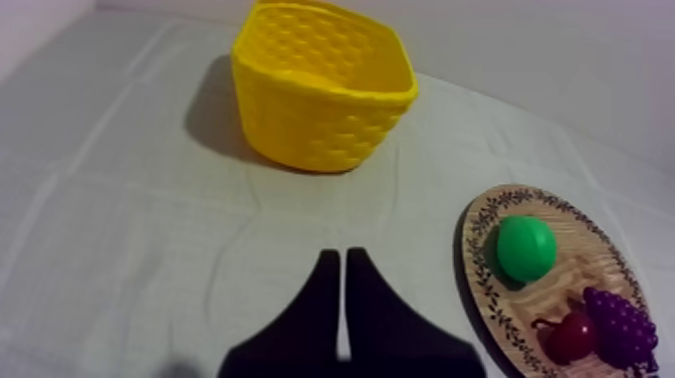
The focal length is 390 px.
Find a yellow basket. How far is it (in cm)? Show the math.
Location: (310, 131)
Opposite edges: (231, 59), (401, 116)
Apparent span = sqrt((401 - 231)^2 + (116 - 59)^2) = 179 px
Physical span ≈ 17.3 cm
Depth = focal length * physical span / apparent span = 390 * 17.3 / 179 = 37.7 cm
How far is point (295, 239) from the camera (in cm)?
35.1
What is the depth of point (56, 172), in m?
0.320
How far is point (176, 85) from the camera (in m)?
0.473
